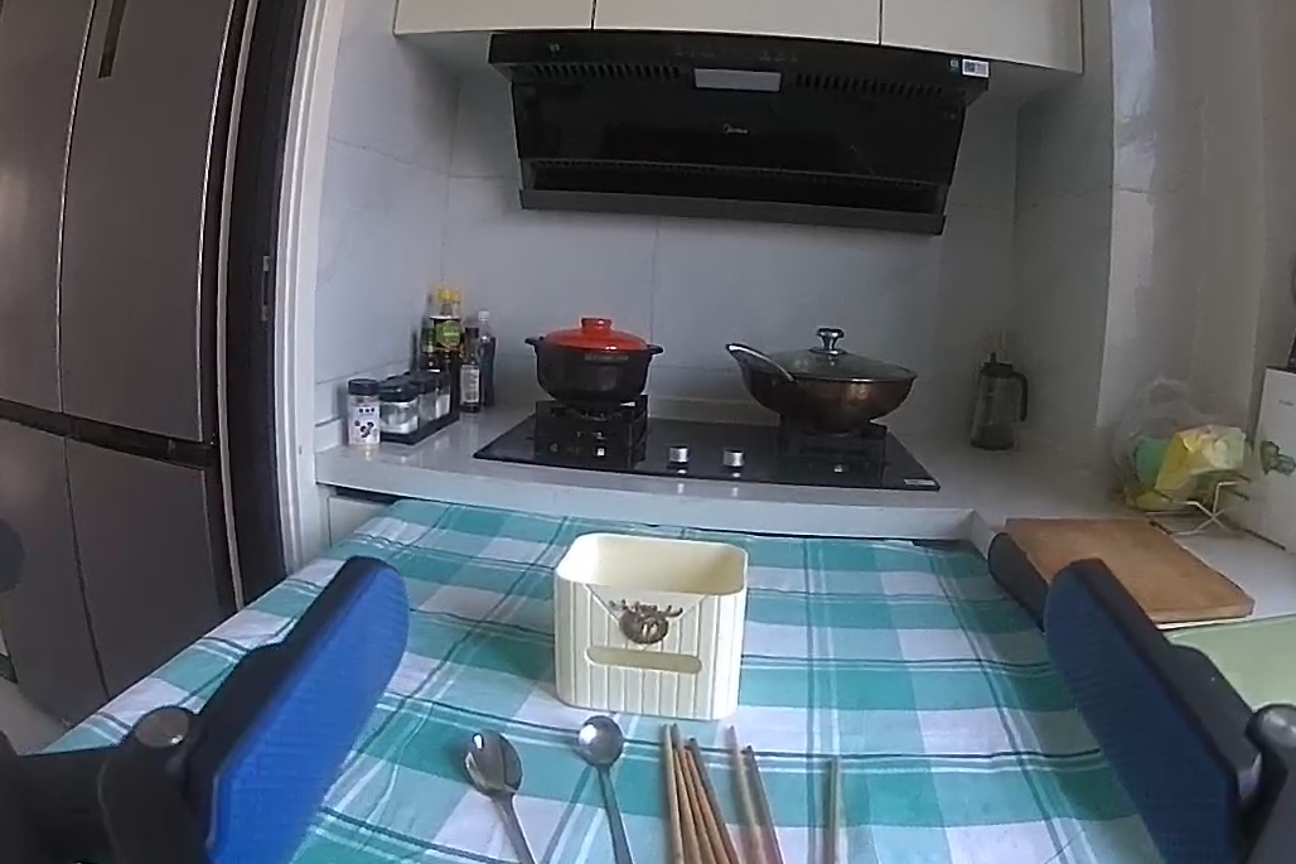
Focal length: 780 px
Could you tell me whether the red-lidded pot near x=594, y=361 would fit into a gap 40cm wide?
yes
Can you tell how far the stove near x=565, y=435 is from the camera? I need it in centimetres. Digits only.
132.6
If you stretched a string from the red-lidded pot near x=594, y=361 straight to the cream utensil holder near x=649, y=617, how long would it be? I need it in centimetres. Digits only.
76.3
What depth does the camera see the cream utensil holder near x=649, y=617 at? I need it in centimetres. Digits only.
59.5
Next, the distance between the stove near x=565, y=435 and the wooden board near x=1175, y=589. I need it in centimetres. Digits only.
99.2
